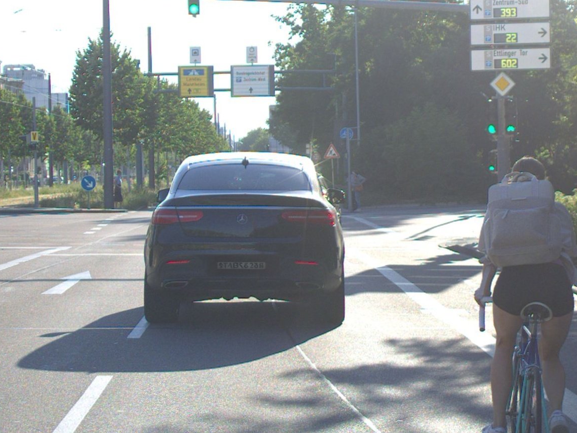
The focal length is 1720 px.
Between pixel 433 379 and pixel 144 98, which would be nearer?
pixel 433 379

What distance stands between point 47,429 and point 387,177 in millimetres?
66267

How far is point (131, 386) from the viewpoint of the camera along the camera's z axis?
1232cm

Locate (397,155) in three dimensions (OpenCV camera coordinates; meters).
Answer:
(4.80, -2.66, 75.61)

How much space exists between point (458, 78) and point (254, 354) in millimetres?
64816

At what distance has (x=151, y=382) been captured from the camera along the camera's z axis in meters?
12.4

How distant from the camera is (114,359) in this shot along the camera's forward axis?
14.2 m

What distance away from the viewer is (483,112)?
79.1m

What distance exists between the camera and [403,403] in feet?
38.1

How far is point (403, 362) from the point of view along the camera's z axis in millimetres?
14014

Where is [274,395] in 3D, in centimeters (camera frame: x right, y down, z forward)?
(-10, 123, 1195)

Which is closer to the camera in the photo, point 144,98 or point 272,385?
point 272,385

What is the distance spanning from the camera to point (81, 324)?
1732 cm

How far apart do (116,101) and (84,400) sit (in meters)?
64.4

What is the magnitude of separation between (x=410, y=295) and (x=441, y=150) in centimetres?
5360

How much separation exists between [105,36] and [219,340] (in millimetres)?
61848

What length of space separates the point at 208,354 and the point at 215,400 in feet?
9.61

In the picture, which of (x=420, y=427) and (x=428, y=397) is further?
(x=428, y=397)

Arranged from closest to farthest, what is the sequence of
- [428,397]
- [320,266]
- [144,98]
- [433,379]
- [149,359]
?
[428,397] < [433,379] < [149,359] < [320,266] < [144,98]

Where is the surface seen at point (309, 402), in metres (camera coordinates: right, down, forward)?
(0.14, 1.24, 11.66)

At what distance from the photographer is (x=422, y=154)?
245 feet

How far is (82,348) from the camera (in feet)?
49.5

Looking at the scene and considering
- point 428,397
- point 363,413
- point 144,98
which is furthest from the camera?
point 144,98
